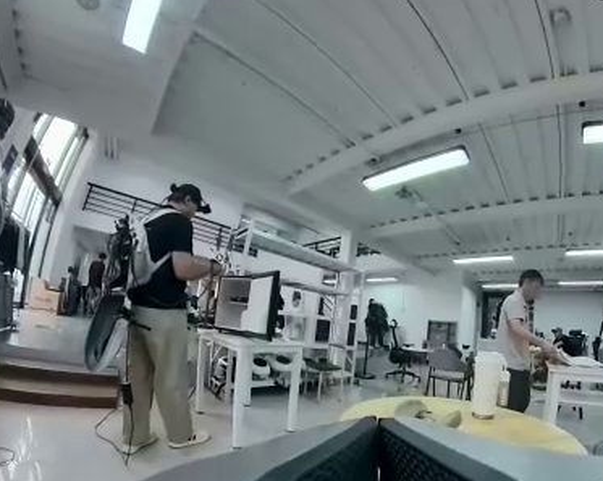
point (x=446, y=142) observed depth (meters) ... 2.23
point (x=358, y=213)-point (x=194, y=443) closer to camera ... point (x=194, y=443)
point (x=364, y=238) z-depth (meters) ... 4.52
